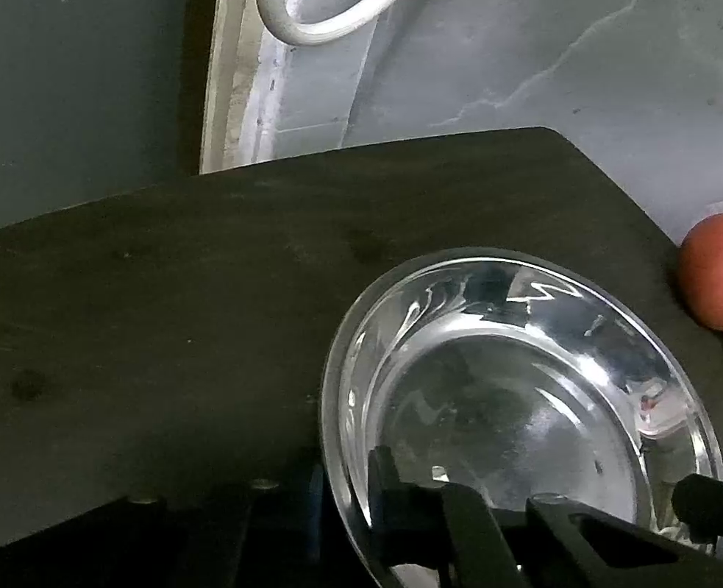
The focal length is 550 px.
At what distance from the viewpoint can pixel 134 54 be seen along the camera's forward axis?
0.780 meters

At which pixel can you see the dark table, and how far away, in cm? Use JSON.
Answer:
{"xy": [84, 338], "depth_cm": 17.5}

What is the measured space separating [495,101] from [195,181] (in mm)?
310

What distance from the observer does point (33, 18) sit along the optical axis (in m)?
0.622

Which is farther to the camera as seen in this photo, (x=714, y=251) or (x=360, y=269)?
(x=714, y=251)

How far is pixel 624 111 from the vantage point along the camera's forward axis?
1.177ft

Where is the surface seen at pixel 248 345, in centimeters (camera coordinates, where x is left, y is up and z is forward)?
(4.0, -1.8, 19.3)

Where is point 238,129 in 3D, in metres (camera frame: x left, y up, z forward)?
(0.135, 0.184, 0.582)

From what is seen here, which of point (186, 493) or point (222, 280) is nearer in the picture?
point (186, 493)

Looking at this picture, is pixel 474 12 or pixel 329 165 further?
pixel 474 12

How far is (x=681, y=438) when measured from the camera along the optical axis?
19.1 centimetres

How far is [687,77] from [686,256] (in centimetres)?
13.0

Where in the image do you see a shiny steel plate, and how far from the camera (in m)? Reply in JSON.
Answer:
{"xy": [518, 412], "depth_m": 0.201}

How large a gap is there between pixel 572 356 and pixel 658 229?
0.622 ft

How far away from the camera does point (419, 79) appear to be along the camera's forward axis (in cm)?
51.8

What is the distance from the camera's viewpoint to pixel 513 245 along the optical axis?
277 mm

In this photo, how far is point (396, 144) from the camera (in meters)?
0.310

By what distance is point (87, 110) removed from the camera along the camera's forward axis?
80.6cm

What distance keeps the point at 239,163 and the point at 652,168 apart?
44.0cm
